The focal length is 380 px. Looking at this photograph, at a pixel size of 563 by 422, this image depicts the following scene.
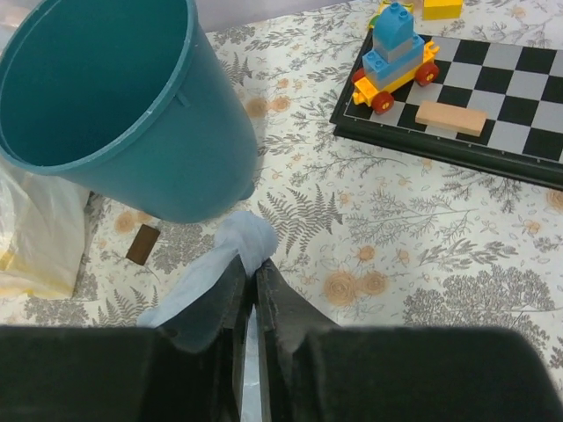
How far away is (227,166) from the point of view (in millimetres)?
462

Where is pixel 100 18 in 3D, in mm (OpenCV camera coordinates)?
(-213, -227, 432)

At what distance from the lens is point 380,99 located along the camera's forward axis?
494 millimetres

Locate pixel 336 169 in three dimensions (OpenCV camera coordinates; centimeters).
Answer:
(7.6, -5.9, 54.5)

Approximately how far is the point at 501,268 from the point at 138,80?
51.7 cm

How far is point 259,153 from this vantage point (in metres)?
0.587

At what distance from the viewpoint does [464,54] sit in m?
0.507

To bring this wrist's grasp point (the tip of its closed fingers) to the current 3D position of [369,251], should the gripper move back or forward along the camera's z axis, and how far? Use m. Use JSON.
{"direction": "forward", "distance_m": 0.349}

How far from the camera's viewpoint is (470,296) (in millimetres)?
451

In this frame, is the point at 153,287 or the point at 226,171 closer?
the point at 226,171

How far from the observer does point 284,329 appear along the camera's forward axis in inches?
2.98

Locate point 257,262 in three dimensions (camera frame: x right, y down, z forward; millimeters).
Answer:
(-9, 18, 133)

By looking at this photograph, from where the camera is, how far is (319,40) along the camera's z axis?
62.3 centimetres

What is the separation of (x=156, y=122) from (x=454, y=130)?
1.162 ft

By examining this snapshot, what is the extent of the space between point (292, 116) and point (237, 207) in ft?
0.538

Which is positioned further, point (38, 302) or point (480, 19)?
point (38, 302)

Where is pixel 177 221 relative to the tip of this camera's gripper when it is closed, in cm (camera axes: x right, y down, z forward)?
(-13.7, -0.6, 38.3)

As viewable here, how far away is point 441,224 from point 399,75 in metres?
0.193

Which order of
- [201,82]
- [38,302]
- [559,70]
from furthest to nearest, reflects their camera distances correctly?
[38,302] → [559,70] → [201,82]

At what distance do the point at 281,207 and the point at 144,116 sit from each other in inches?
10.95

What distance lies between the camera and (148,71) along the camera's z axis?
50.6cm

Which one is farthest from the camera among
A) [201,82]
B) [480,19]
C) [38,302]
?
[38,302]

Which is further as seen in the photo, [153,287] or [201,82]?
[153,287]

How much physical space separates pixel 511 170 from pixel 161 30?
0.448 m

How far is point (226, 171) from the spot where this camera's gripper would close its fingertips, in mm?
332

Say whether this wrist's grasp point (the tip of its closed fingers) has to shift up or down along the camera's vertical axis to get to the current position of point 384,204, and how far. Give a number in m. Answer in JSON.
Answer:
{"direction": "up", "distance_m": 0.029}

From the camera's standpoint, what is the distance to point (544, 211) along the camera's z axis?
0.459m
